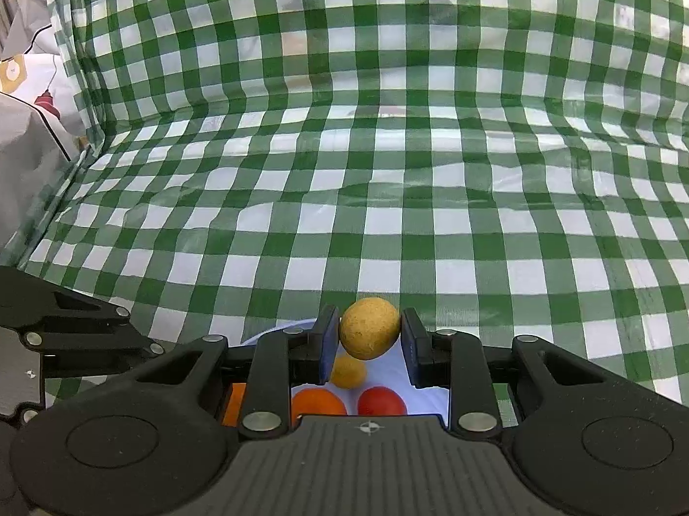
**Moving the round yellow fruit at (369,328) toward the green-and-white checked cloth at (491,117): is that a move to the left or to the right in this view?
Options: left | right**
right

**The round yellow fruit at (369,328) stays where it is. Does the green-and-white checked cloth at (491,117) need to move up or down in the image to get there?
Options: down | up**
down

**Would carrying the green-and-white checked cloth at (491,117) to the round yellow fruit at (369,328) move it farther from the camera or closer to the camera?
Options: closer | farther**
closer

**Considering only width, is the round yellow fruit at (369,328) too wide to pass between fingers opened to 4.7 centimetres?
Options: No | Yes**
No

